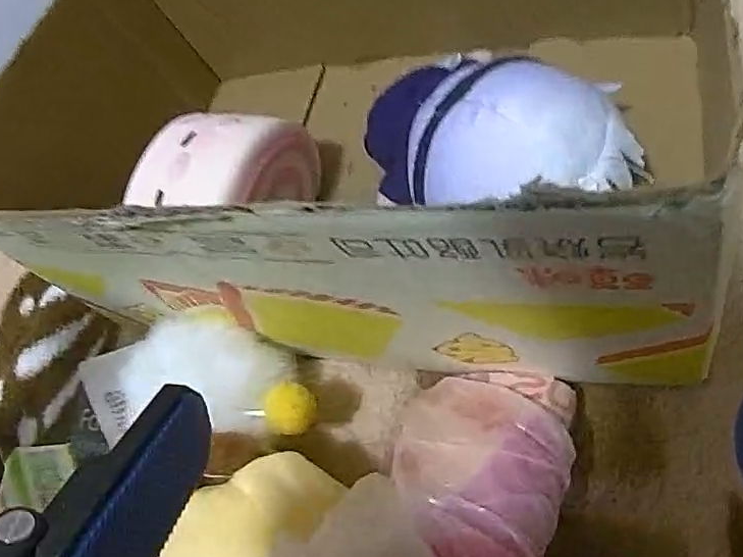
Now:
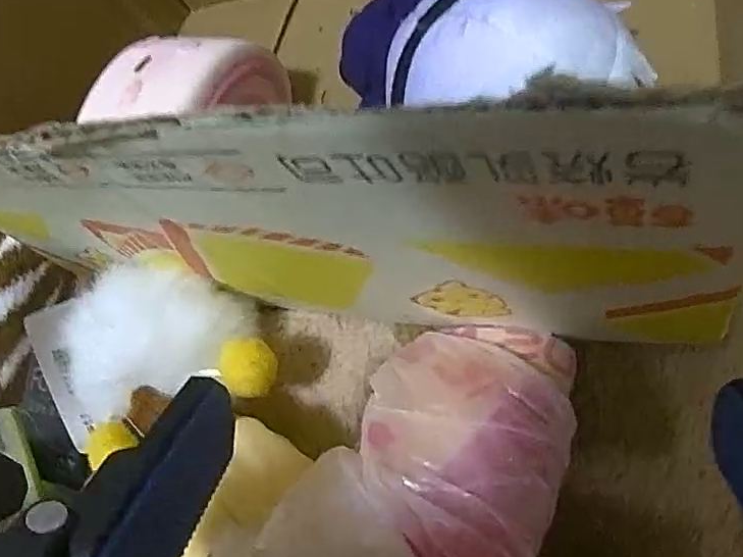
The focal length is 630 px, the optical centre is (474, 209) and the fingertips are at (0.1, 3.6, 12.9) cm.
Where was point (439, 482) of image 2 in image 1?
[459, 500]
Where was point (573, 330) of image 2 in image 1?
[571, 373]
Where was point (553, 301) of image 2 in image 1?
[554, 349]
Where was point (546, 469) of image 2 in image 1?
[550, 490]
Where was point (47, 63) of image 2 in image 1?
[95, 134]
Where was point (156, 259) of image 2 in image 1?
[205, 314]
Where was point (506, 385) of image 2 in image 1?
[514, 420]
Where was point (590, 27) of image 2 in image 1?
[583, 113]
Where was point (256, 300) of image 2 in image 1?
[294, 350]
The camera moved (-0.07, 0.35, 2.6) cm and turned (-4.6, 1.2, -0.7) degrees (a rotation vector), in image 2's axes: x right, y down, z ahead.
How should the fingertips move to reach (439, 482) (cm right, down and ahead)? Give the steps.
In image 1: (459, 500)
Lens distortion: too large to triangulate
Depth ≈ 11.2 cm
Right of the camera ≈ -0.7 cm
Down from the camera ≈ 5.2 cm
From the fingertips = (right, down, depth) - fingertips = (-0.7, 5.2, 11.2) - (0.1, 3.6, 12.9) = (-0.8, 1.6, -1.7) cm
If I closed now, would that point be between the fingertips? maybe
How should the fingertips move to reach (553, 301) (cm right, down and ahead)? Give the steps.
In image 1: (554, 349)
Lens distortion: small
Corrected for the turn = (554, 349) rotated by (4.6, -1.2, 0.7) degrees = (538, 297)
Disparity in x = 538 - 553 = -15 px
Pixels from centre = 538 - 474 = 64 px
Depth = (focal length * move right - pixels from centre * move ahead) / disparity = (630 * (-0.07) - 64 * 2.6) / (-15) = (-44.1 - 166.4) / (-15) = -210.5 / (-15) = 14.0 cm
Right of the camera = (x - centre x) * depth / focal length = (553 - 474) * 14.0 / 630 = 1.8 cm
Down from the camera = (y - centre y) * depth / focal length = (301 - 209) * 14.0 / 630 = 2.0 cm
From the fingertips = (right, down, depth) - fingertips = (1.8, 2.0, 14.0) - (0.1, 3.6, 12.9) = (1.7, -1.6, 1.1) cm
If I closed now, would that point be between the fingertips? maybe
